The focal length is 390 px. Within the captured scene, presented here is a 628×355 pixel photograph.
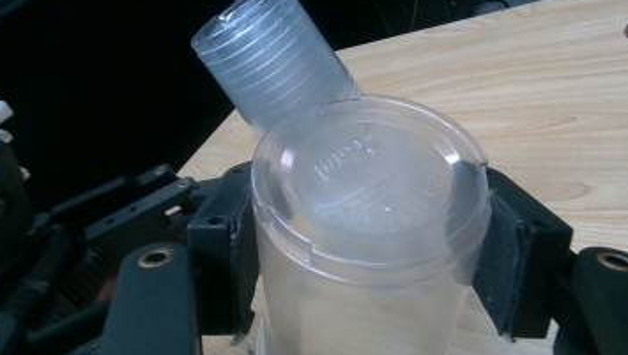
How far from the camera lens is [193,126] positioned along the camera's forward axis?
40.31 inches

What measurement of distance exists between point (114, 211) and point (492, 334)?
0.194 metres

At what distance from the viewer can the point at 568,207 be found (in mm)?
221

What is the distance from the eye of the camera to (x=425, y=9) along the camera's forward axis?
1.472 metres

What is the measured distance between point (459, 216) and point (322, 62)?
11.3 cm

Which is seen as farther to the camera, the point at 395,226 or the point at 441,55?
the point at 441,55

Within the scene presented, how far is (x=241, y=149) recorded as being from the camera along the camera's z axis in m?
0.530

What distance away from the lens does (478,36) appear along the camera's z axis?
0.405m

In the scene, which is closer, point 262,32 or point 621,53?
point 262,32

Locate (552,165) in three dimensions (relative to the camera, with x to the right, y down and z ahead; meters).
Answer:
(0.156, -0.008, 0.246)

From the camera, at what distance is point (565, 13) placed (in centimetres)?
35.2

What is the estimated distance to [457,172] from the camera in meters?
0.082

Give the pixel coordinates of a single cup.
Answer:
(370, 226)

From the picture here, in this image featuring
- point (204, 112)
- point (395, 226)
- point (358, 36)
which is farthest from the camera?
point (358, 36)

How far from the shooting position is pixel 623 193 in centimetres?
20.9

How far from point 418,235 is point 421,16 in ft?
5.239

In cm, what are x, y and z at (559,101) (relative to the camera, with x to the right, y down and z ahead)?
(18.4, -5.7, 28.1)

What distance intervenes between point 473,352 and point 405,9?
150.3cm
